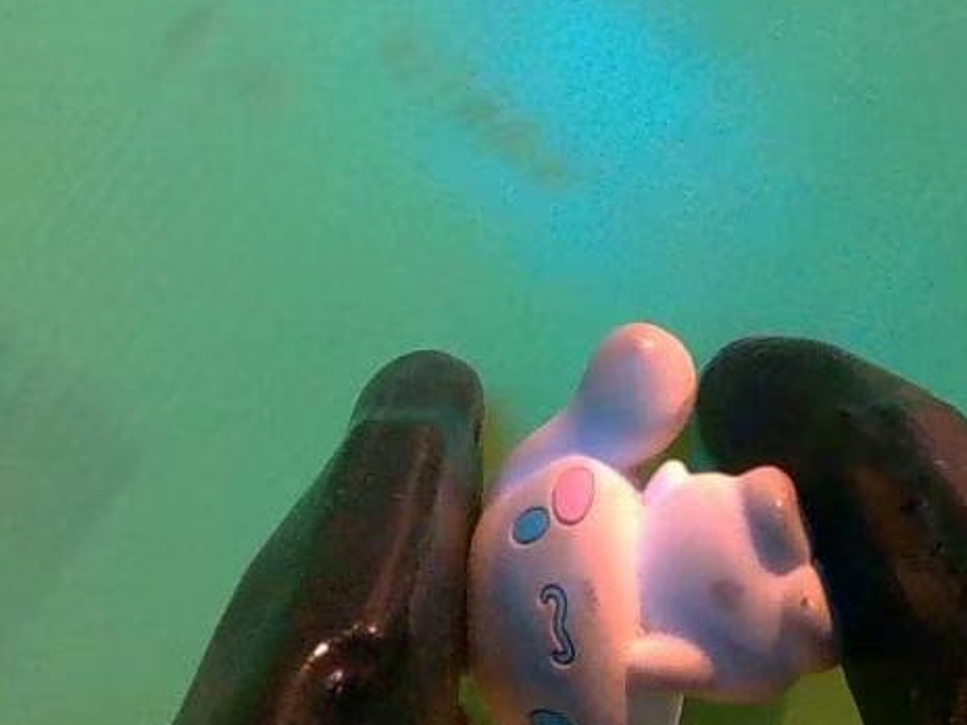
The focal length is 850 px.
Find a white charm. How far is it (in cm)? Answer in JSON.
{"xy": [640, 603], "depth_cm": 7.8}
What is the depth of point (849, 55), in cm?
11.5
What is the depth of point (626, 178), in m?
0.116
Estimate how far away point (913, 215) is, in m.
0.111
